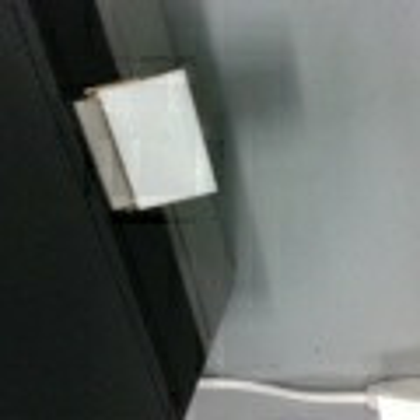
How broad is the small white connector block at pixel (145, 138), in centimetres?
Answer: Roughly 3.9 centimetres
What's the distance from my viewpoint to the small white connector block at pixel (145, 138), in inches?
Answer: Roughly 7.4 inches
